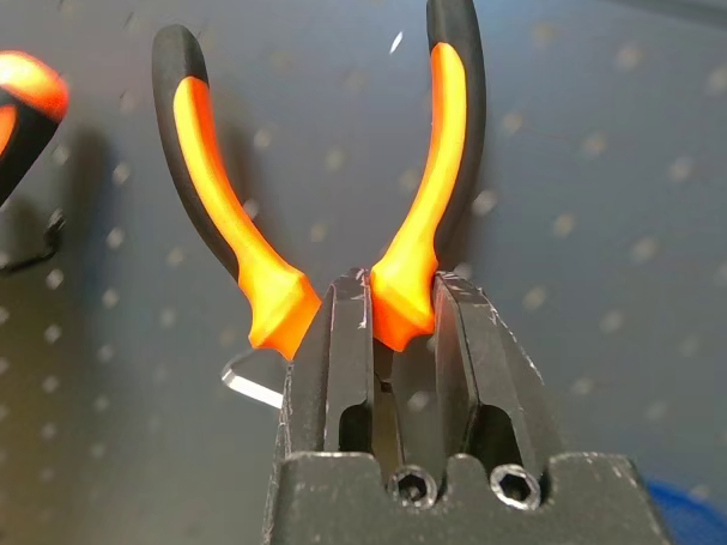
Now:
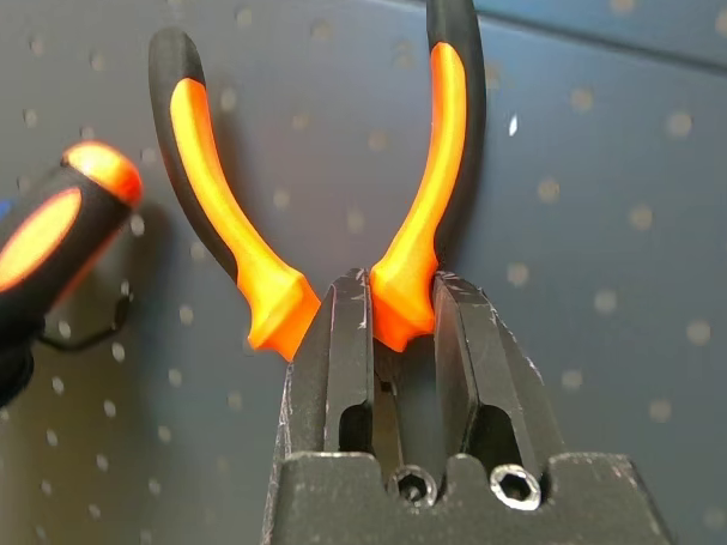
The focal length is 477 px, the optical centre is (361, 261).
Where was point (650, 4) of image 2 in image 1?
out of view
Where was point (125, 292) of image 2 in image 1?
[56, 220]
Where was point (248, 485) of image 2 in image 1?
[189, 395]
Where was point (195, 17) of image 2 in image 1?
out of view
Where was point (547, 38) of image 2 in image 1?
out of view
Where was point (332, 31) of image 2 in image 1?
out of view
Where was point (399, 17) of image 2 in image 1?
out of view
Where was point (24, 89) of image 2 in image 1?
out of view
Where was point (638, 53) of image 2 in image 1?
out of view
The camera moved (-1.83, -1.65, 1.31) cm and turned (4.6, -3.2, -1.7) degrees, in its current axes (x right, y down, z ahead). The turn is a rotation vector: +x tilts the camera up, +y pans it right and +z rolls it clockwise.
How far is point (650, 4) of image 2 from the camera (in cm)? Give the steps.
In image 1: out of view, so can't triangulate
Depth ≈ 12.0 cm
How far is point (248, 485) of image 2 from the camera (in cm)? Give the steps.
In image 1: (189, 395)
Lens distortion: small
Corrected for the turn = (189, 395) rotated by (-4.6, 3.2, 1.7) degrees = (210, 430)
Shift in y = 430 - 485 = -55 px
Pixels from centre = 430 - 261 = 169 px
Depth = (focal length × move down - pixels from centre × move ahead) / shift = (477 × (-1.65) - 169 × 1.31) / (-55) = (-787.05 - 221.39) / (-55) = -1008.44 / (-55) = 18.3 cm
